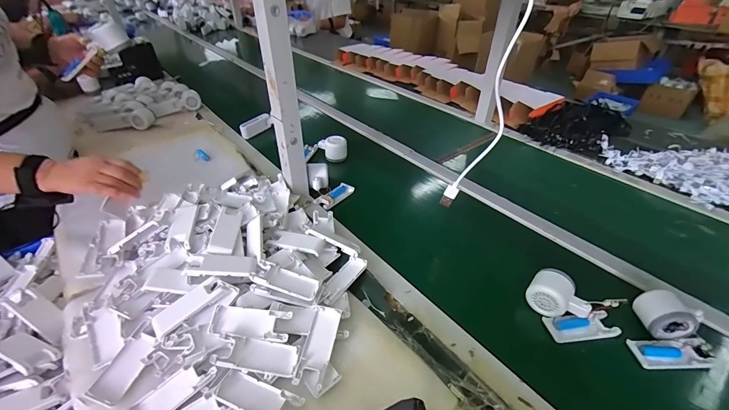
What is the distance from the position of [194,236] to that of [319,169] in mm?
299

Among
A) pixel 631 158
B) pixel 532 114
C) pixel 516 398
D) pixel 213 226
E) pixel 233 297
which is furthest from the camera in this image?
pixel 532 114

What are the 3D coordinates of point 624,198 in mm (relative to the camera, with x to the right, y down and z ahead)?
(574, -14, 728)

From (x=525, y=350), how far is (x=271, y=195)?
21.17 inches

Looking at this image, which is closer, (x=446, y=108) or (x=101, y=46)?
(x=101, y=46)

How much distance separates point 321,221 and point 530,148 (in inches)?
25.85

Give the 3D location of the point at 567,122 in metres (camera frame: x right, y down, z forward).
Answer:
(0.639, -0.260, 1.035)

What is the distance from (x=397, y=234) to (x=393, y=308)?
314 mm

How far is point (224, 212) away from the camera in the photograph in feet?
1.907

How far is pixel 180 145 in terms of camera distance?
0.895 m

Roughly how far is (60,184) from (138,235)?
144 mm

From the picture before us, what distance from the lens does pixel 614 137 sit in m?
0.996

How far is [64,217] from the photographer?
677 millimetres

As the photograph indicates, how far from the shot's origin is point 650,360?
46.0 cm

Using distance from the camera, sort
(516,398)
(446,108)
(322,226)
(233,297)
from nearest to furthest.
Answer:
(516,398) → (233,297) → (322,226) → (446,108)

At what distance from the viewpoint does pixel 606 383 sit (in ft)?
1.515

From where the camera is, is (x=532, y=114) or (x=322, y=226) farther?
(x=532, y=114)

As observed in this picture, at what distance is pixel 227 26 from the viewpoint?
232.5 cm

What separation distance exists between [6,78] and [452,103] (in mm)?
1181

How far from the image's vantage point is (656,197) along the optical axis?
74.9 cm

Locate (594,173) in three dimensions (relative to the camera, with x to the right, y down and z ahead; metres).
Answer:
(0.562, -0.078, 0.807)

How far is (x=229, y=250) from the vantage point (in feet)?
1.788

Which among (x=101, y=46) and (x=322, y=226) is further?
(x=101, y=46)
